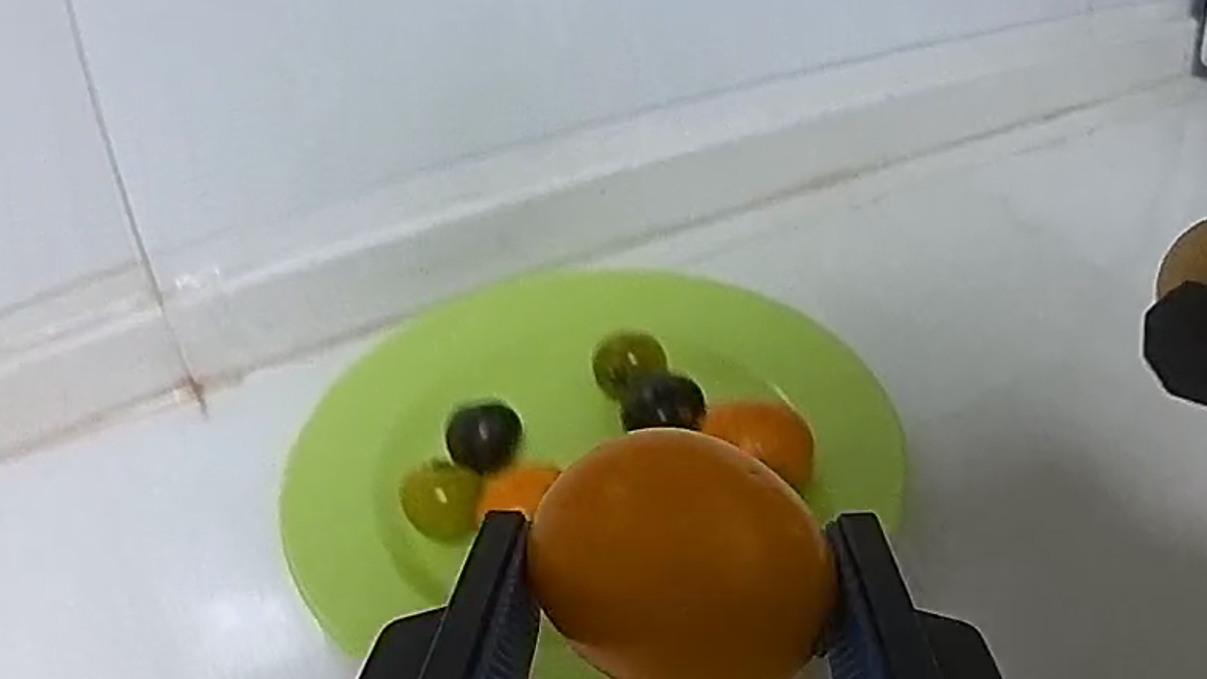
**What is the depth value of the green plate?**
15 inches.

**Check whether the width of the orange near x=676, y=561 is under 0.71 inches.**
No.

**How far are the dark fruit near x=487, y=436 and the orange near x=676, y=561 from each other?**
10 inches.

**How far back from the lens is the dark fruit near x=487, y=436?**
13 inches.

